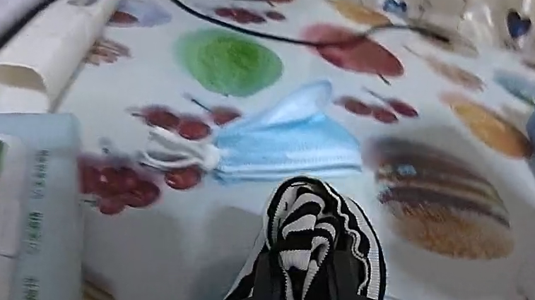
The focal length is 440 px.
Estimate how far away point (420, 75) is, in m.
0.381
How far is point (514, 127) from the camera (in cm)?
35.4
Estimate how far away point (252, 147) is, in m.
0.211
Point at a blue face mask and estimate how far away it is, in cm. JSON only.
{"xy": [278, 142], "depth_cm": 21.7}
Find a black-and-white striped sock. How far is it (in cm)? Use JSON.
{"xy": [311, 238], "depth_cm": 11.4}
